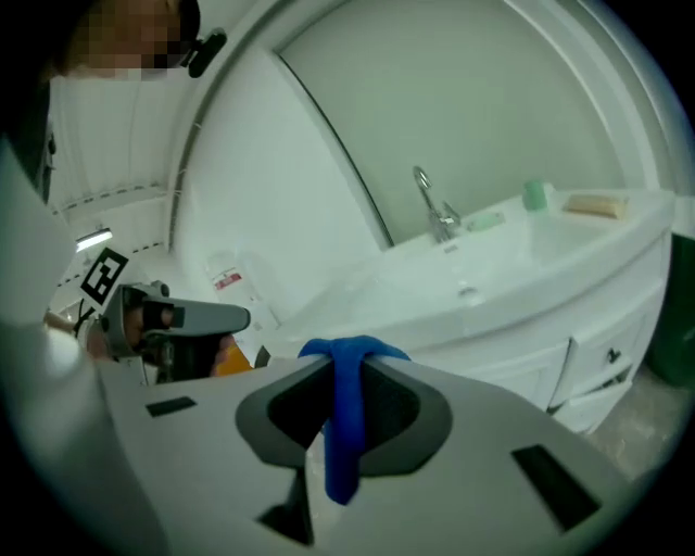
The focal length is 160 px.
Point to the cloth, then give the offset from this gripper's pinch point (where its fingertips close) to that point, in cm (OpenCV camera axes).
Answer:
(345,413), offset (0.5, 3.6, -1.9)

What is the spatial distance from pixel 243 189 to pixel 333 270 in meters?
0.719

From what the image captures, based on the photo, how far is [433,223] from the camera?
20.77 inches

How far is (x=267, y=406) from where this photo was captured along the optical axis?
0.048m

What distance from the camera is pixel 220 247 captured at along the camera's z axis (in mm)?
1009

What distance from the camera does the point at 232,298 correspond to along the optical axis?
887 millimetres

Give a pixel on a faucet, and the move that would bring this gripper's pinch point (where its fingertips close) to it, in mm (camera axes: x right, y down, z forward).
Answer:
(441,224), offset (332, -231, 408)

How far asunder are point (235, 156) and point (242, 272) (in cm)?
73.7

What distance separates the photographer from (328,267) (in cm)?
79.1

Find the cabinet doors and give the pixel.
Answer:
(592, 358)

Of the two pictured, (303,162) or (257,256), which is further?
(257,256)

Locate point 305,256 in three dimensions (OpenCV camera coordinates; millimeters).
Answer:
(-217, -94, 818)

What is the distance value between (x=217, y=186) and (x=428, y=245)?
1336 millimetres

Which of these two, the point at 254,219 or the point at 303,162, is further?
the point at 254,219

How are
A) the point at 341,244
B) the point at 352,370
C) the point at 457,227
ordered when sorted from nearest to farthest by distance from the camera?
the point at 352,370 < the point at 457,227 < the point at 341,244

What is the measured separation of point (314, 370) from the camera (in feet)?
0.267

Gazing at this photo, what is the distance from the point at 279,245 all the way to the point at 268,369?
2.868ft

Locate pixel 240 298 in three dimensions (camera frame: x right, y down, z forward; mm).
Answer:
(-677, 144, 919)

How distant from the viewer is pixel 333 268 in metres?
0.781

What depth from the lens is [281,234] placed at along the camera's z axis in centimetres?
81.6
